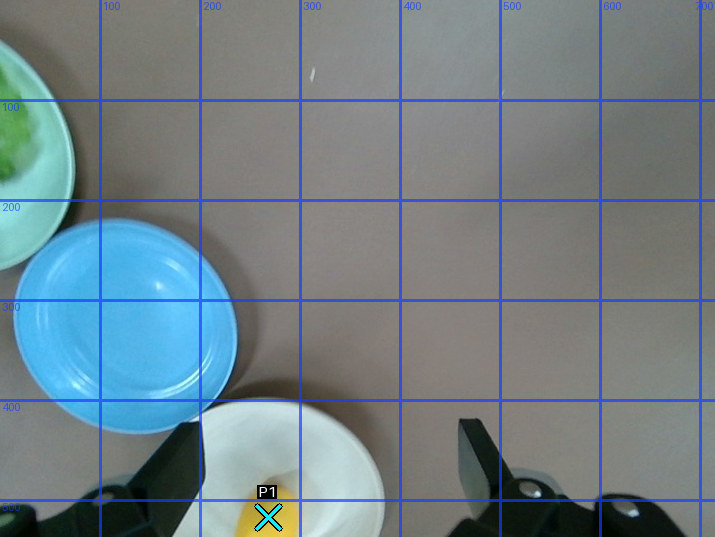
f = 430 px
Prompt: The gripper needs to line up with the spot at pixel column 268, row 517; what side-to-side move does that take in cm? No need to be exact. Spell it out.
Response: Seven centimetres left.

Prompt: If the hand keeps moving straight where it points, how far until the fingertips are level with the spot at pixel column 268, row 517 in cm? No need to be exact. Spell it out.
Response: Twenty centimetres.

